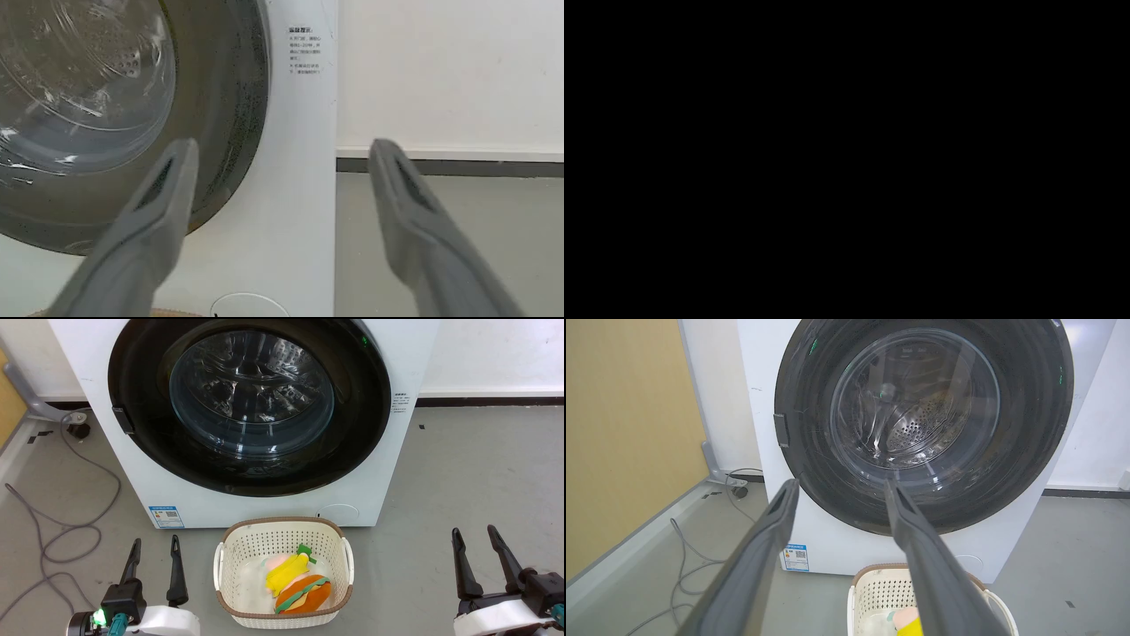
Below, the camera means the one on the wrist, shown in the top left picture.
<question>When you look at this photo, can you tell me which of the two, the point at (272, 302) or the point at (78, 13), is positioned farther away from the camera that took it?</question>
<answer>The point at (272, 302)</answer>
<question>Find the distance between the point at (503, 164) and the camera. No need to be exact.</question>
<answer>999 millimetres</answer>
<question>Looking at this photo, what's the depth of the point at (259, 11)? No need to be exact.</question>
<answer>362 millimetres</answer>
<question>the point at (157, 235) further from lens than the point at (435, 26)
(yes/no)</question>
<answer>No</answer>
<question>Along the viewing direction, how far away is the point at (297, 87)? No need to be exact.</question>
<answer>426 millimetres</answer>
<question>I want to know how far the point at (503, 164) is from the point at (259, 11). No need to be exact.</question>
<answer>834 millimetres</answer>
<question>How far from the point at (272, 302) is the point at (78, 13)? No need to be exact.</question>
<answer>424 millimetres</answer>
